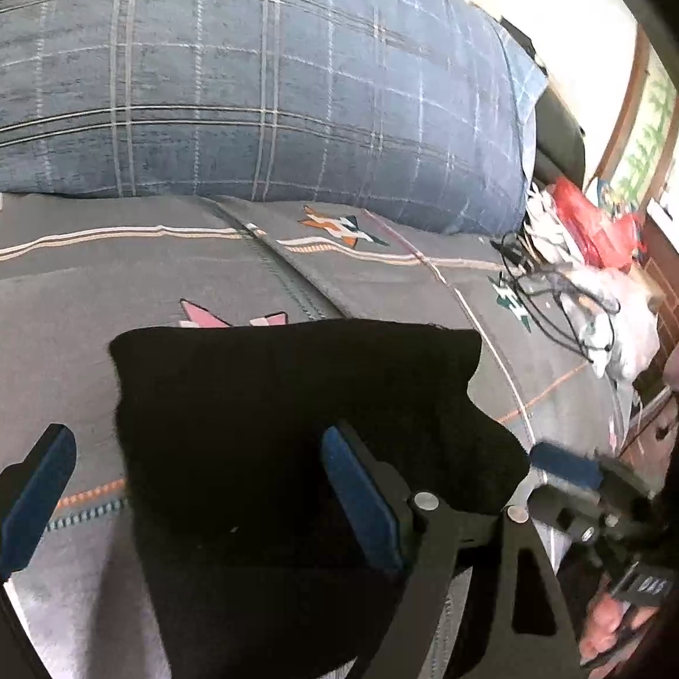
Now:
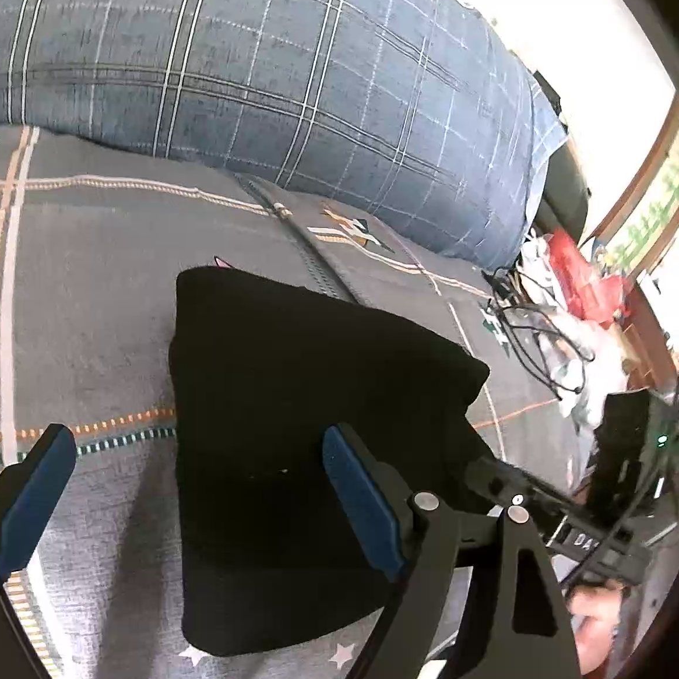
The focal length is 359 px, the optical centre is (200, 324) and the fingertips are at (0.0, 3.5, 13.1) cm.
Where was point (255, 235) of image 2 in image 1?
[226, 264]
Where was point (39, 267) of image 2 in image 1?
[4, 345]
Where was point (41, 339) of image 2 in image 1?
[9, 418]
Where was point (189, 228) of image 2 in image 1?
[153, 272]
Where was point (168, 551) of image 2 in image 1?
[144, 613]
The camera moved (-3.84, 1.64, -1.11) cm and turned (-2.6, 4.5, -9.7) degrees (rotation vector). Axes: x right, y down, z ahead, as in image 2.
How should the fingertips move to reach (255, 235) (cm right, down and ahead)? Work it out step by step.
In image 1: (226, 264)
Lens distortion: small
Corrected for the turn = (226, 264) rotated by (2.6, -4.5, 9.7) degrees = (209, 250)
Disparity in x = 209 - 255 = -46 px
Pixels from centre = 209 - 200 = 9 px
Depth = (focal length * move right - pixels from centre * move ahead) / disparity = (359 * (-3.84) - 9 * (-1.11)) / (-46) = (-1378.56 - (-9.99)) / (-46) = -1368.57 / (-46) = 29.8 cm
Right of the camera ≈ 4.7 cm
Down from the camera ≈ -7.7 cm
Offset = (right, down, depth) - fingertips = (4.7, -7.7, 29.8) - (0.0, 3.5, 13.1) = (4.7, -11.2, 16.7) cm
If I closed now, would that point be between the fingertips? no
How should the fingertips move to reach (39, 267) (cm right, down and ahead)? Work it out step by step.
In image 1: (4, 345)
Lens distortion: too large to triangulate
Depth ≈ 19.1 cm
Right of the camera ≈ -9.3 cm
Down from the camera ≈ -3.3 cm
Offset = (right, down, depth) - fingertips = (-9.3, -3.3, 19.1) - (0.0, 3.5, 13.1) = (-9.3, -6.8, 6.0) cm
If I closed now, would that point be between the fingertips? no
